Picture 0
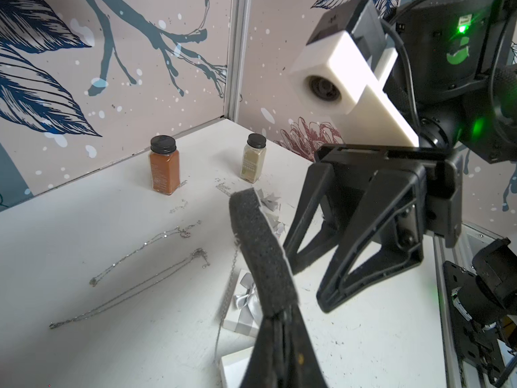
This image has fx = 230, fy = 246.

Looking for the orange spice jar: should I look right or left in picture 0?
Left.

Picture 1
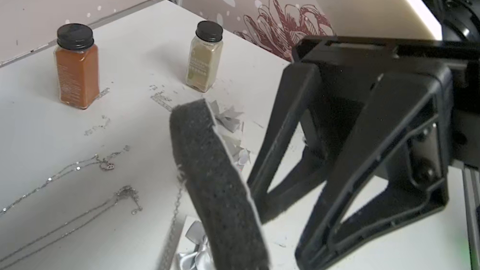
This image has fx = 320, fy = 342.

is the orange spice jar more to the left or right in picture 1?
Left.

